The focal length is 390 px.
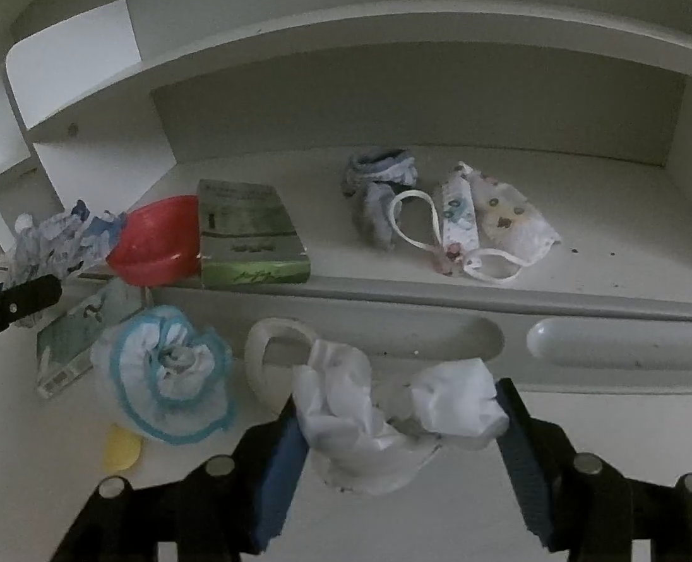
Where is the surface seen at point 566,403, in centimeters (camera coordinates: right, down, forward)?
(9.3, 5.3, 14.1)

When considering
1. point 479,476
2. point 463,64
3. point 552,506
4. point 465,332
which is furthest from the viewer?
point 463,64

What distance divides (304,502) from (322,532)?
0.015 m

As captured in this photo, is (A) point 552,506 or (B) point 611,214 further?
(B) point 611,214

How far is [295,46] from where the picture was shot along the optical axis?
6.37 inches

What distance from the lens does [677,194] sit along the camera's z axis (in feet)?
0.737

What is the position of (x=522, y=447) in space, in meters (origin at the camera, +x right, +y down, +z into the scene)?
(0.042, 0.040, 0.081)

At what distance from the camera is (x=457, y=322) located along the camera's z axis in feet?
0.602

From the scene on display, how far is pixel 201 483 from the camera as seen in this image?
2.77 inches

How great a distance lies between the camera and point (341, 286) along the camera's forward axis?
0.211 metres

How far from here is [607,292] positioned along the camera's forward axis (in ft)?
0.570

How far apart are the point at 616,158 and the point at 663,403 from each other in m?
0.245

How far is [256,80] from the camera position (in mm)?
341

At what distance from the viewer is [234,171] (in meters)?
0.371

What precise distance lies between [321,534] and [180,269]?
17.7cm

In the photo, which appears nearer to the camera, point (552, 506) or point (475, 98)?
point (552, 506)

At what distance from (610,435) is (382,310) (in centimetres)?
12.5

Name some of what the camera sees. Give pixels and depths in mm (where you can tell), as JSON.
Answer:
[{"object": "red bowl", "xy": [156, 243]}, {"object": "crumpled white tissue", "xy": [352, 413], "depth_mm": 100}, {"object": "green box", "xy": [248, 237]}, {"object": "wad", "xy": [55, 243]}, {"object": "white ring", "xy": [270, 344]}]
